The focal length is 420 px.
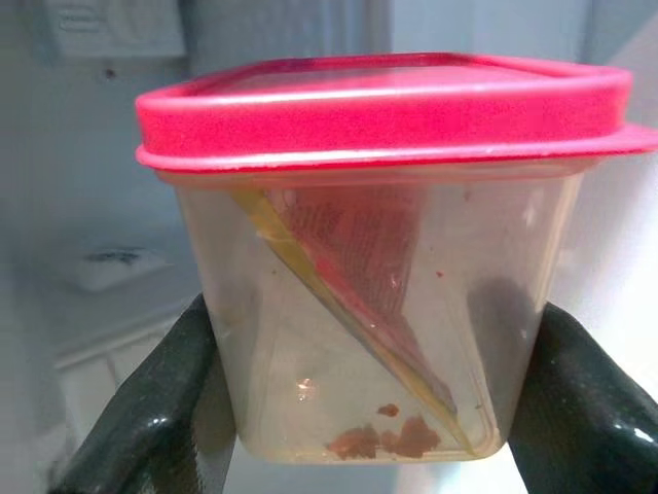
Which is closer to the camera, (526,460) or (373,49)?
(526,460)

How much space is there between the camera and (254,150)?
0.053m

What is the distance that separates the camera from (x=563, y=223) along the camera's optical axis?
60 mm

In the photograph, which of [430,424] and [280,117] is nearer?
[280,117]

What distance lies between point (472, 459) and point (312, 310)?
4.6cm

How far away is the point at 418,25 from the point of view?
6.56 inches

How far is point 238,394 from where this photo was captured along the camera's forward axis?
0.250 feet

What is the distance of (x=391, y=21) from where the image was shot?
157mm

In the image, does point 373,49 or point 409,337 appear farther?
point 373,49

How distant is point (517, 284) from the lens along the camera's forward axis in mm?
63

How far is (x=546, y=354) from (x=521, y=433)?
17 mm

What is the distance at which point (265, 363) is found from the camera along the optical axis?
0.072 metres

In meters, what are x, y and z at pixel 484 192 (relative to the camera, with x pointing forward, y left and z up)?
(0.057, -0.021, 0.008)

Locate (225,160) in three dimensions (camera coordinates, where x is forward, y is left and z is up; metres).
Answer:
(0.053, 0.014, 0.012)

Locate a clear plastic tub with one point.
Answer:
(374,310)

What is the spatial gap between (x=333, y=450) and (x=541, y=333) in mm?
46

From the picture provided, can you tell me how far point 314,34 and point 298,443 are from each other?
18.6 centimetres

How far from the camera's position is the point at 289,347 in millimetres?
70
